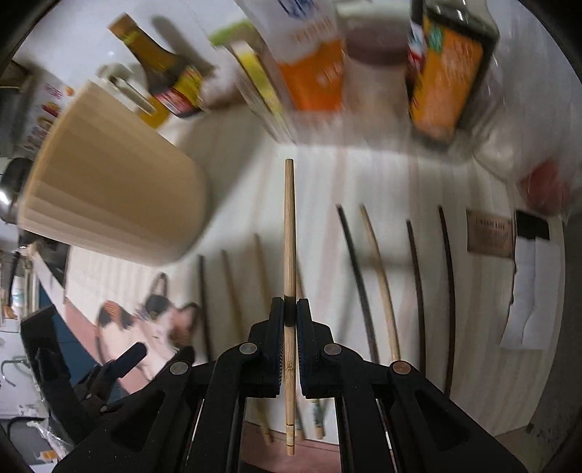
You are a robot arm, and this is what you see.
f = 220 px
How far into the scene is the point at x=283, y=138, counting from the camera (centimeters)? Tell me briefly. 23.9cm, roughly.
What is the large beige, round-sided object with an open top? It is a beige cylindrical container.
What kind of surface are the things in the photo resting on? A light-coloured, patterned tabletop
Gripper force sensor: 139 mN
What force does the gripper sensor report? The gripper sensor reports a force of 139 mN.
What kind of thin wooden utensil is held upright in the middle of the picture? Chopstick
